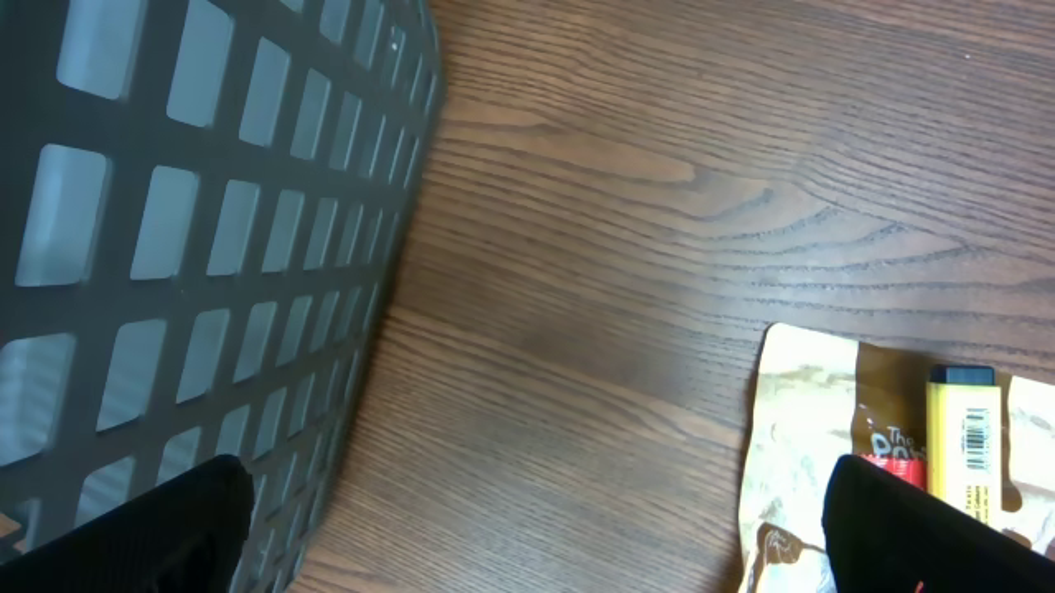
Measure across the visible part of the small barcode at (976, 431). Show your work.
Physical span ≈ 2.5 cm
Opposite edges: (976, 409), (976, 470)
Apparent span = 470 - 409 = 61 px
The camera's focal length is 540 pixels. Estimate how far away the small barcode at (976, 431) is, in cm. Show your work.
Distance from the camera = focal length × physical span / apparent span = 540 × 2.5 / 61 = 22.1 cm
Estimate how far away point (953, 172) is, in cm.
25.4
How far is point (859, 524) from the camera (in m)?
0.08
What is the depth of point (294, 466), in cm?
23.4
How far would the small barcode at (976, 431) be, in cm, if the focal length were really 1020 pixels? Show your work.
Distance from the camera = focal length × physical span / apparent span = 1020 × 2.5 / 61 = 41.8 cm
